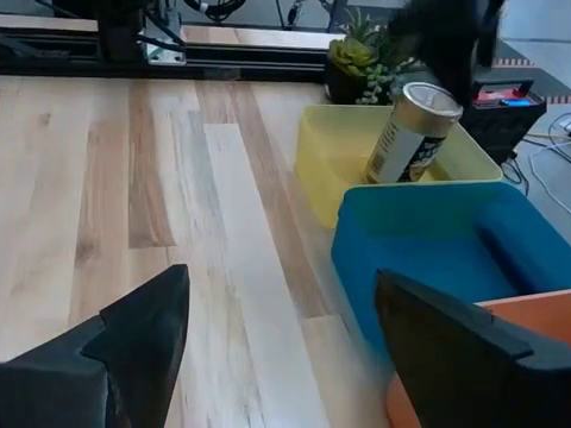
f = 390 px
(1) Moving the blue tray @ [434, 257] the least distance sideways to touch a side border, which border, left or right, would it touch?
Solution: right
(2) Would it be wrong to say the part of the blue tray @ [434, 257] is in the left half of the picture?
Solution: yes
